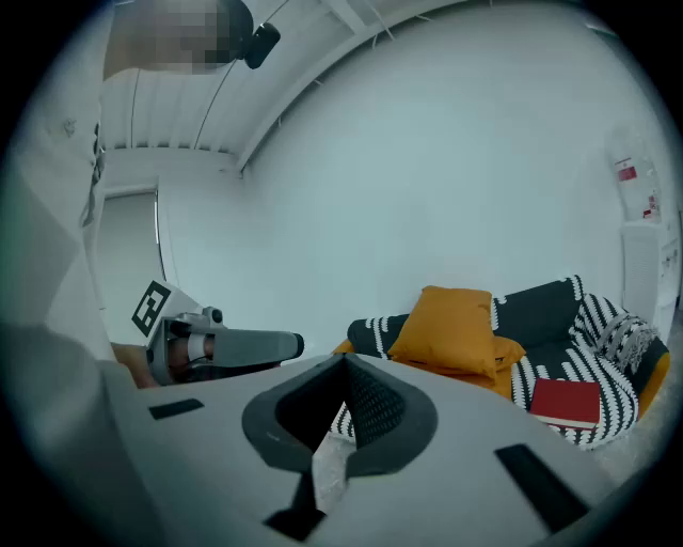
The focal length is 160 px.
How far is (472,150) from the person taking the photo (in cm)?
61.6

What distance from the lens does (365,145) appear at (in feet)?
3.109

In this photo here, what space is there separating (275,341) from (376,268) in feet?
3.338

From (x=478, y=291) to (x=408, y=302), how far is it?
44.4cm

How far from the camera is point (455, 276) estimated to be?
0.839m

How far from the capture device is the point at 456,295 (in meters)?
0.734

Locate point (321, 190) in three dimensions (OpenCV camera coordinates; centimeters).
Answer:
(-18.1, -69.7, 122.9)

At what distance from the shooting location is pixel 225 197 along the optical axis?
1536 mm

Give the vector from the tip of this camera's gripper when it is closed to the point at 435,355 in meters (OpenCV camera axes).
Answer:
(0.341, 0.236, 0.396)

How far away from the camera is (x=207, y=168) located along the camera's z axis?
1363mm

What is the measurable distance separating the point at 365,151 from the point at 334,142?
311mm

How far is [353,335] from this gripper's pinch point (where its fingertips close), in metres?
1.221

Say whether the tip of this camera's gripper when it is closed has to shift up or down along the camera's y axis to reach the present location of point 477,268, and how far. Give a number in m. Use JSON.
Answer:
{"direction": "up", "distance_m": 0.091}

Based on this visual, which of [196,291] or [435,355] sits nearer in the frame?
[435,355]

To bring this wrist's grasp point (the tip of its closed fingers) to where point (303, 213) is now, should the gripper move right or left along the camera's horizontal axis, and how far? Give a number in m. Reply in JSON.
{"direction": "left", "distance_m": 0.357}

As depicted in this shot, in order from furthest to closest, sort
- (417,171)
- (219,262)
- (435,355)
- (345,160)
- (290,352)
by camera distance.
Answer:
(219,262), (345,160), (417,171), (435,355), (290,352)

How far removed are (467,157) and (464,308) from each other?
0.817 meters

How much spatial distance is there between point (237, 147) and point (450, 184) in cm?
235.4

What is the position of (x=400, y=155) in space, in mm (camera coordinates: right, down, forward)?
(358, -755, 846)

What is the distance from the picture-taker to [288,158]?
1.360m

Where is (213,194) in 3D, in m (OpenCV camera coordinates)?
(-1.479, -0.918, 1.431)

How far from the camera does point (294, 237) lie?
1.521 m

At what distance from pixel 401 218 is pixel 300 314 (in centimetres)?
139.3

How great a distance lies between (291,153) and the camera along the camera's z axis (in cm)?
132.2

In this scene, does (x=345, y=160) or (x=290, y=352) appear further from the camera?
(x=345, y=160)

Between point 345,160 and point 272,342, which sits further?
point 345,160

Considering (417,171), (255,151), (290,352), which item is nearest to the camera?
(290,352)
